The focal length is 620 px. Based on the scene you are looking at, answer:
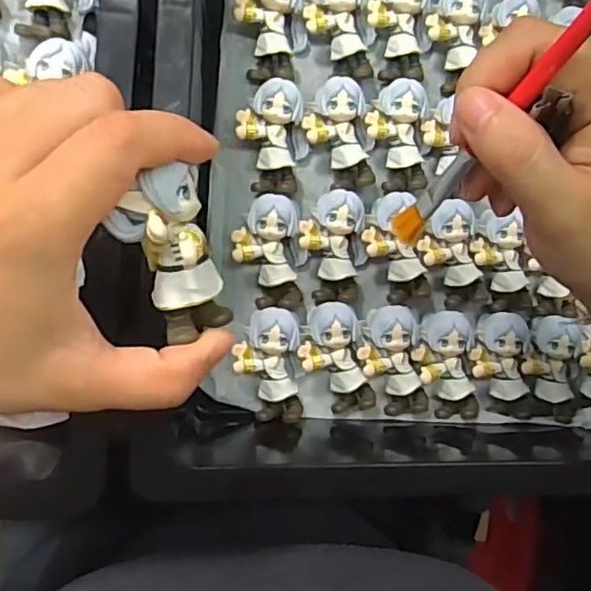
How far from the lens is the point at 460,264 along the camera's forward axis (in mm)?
352

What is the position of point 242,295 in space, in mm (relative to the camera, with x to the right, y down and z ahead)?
(-29, -1, 359)

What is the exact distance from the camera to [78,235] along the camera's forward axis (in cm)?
17.2

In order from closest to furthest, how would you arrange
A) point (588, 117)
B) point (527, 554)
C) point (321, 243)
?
point (588, 117)
point (321, 243)
point (527, 554)

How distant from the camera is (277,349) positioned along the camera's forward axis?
0.34 m

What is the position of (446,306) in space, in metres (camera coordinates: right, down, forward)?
(0.093, 0.006, 0.367)

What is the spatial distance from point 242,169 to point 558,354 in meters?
0.21

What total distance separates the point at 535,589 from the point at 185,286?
2.184ft

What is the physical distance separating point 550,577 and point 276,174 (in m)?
0.57

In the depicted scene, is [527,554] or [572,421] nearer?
[572,421]

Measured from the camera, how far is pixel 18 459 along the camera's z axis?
0.34 metres

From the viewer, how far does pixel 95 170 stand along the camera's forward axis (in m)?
0.17

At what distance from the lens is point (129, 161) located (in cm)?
17.3

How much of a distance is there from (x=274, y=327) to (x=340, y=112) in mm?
125

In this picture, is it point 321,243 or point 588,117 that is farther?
point 321,243

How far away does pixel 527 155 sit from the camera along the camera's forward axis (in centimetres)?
16.6

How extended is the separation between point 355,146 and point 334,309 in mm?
95

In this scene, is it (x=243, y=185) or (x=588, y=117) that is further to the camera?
(x=243, y=185)

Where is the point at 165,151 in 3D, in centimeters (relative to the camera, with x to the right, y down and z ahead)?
(-3.7, -4.2, 18.1)

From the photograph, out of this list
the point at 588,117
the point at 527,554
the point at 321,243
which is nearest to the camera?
the point at 588,117

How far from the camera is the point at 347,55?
0.34m

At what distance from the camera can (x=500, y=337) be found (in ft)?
1.15

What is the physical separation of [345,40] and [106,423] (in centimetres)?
24.8
